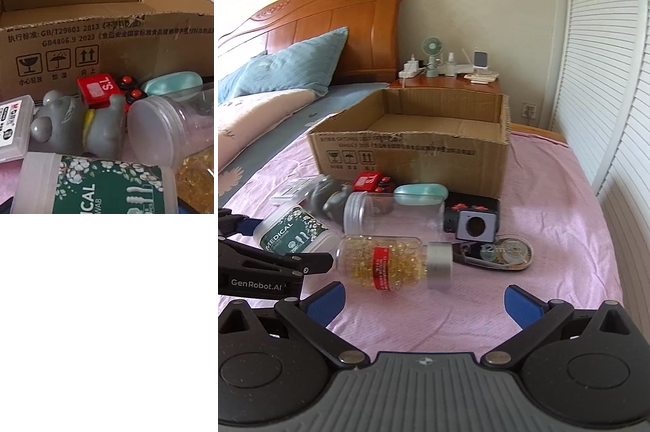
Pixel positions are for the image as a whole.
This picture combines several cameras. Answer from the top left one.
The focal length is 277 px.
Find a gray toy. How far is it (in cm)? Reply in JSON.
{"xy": [81, 124], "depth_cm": 18.1}
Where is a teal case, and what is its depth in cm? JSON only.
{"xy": [169, 81], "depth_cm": 23.4}
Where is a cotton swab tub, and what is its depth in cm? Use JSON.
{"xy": [95, 213], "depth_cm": 11.9}
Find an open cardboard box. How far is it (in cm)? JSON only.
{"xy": [107, 50], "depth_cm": 22.4}
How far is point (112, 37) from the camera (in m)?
0.217
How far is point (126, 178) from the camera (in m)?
0.132
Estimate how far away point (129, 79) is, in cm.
22.9
